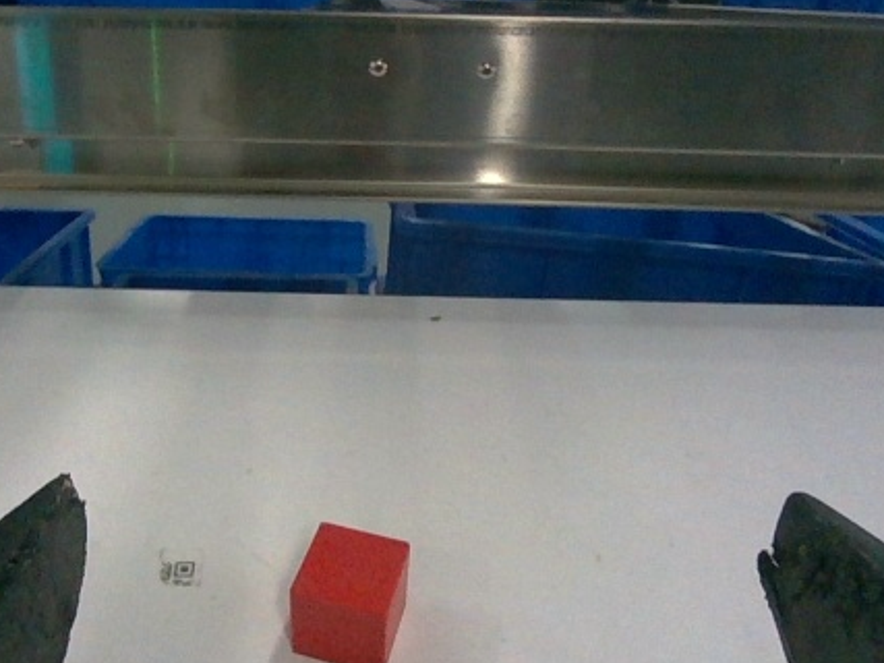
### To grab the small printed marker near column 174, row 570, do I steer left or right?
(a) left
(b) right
a

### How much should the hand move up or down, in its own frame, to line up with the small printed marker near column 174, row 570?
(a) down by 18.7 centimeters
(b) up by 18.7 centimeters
a

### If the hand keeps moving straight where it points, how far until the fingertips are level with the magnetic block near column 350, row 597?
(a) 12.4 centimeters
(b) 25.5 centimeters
a

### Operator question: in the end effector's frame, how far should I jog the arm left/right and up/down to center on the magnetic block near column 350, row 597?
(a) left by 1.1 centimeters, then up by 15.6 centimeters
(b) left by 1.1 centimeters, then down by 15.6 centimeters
b

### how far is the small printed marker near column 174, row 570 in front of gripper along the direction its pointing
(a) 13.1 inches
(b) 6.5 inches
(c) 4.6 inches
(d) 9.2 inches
b

